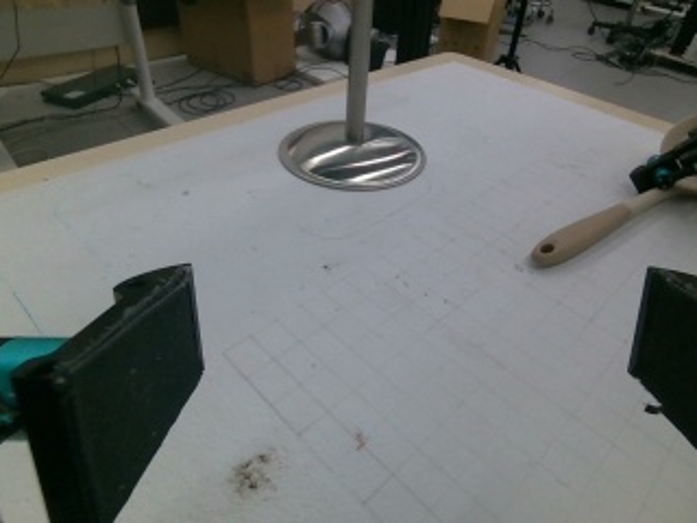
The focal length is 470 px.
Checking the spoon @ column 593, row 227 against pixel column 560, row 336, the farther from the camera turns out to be the spoon @ column 593, row 227.
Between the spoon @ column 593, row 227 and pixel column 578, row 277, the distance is 5cm.
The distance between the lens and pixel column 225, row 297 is 32cm.
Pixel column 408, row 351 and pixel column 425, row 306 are 4cm apart.
